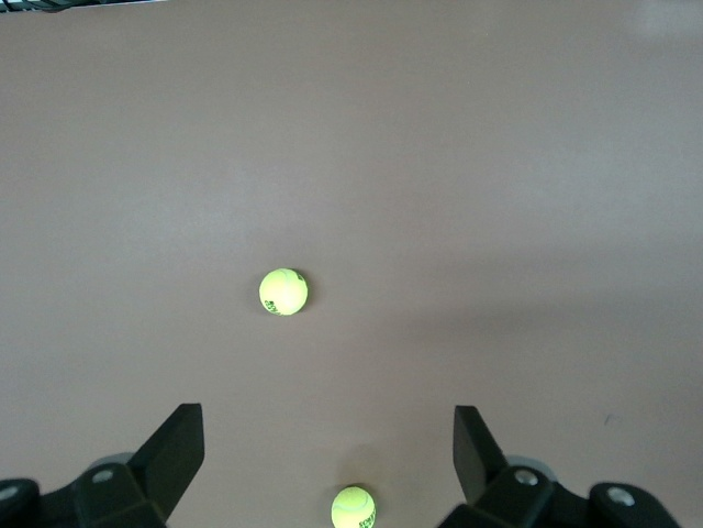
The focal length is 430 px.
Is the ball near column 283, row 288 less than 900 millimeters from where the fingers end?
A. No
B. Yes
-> B
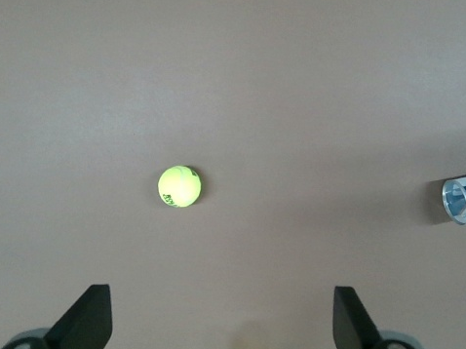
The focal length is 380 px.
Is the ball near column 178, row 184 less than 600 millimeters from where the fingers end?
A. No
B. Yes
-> B
